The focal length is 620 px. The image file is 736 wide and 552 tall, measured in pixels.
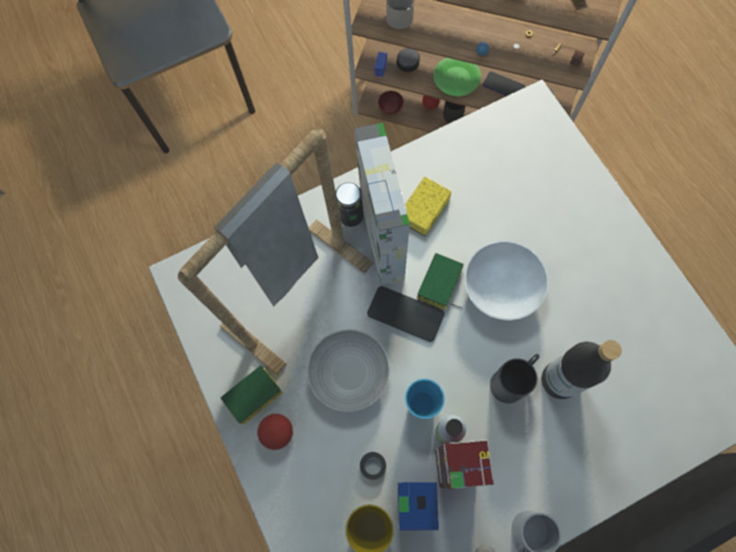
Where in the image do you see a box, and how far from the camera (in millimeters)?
[418, 506], 1056 millimeters

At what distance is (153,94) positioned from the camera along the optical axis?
2594mm

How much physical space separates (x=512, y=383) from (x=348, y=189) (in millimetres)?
505

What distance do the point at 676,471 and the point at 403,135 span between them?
5.486 ft

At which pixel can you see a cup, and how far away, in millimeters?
(369, 529), 1163 millimeters

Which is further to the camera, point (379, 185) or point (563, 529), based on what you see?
point (563, 529)

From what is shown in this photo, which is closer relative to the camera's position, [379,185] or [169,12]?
[379,185]

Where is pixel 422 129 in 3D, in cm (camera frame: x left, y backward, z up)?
(-21.9, -249.4, 58.7)

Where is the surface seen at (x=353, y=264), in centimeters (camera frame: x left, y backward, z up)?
(3.0, -132.2, 2.4)

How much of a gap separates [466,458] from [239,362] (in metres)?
0.515

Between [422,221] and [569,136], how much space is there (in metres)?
0.408

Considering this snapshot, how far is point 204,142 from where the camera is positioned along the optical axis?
2516 millimetres

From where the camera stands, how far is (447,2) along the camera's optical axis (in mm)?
1820

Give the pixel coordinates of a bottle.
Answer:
[580, 368]

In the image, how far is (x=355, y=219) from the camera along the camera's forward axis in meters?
1.300

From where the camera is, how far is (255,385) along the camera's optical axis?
122.3 cm

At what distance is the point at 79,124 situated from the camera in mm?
2559

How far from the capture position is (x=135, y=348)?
2.256 m

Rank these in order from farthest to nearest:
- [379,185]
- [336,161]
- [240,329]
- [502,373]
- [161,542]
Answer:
[336,161] → [161,542] → [502,373] → [240,329] → [379,185]

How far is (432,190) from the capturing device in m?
1.340

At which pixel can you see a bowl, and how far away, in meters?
[506, 280], 1.308 meters
